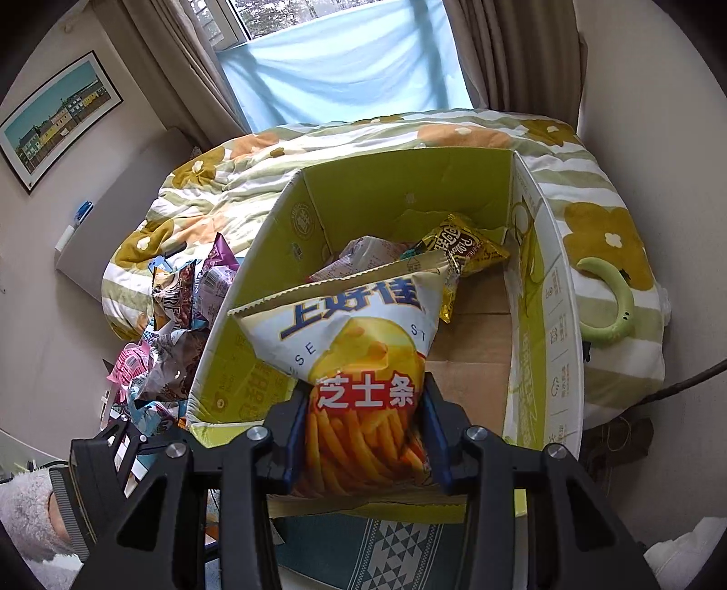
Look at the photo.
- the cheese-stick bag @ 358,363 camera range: 9.8 centimeters
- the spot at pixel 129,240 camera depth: 86.7 centimeters
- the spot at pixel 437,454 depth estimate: 7.5 centimeters
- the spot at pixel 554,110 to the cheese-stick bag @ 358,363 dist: 134.5 centimeters
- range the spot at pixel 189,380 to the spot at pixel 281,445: 20.8 centimeters
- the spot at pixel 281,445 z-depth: 7.4 centimeters
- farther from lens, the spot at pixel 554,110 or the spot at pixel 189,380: The spot at pixel 554,110
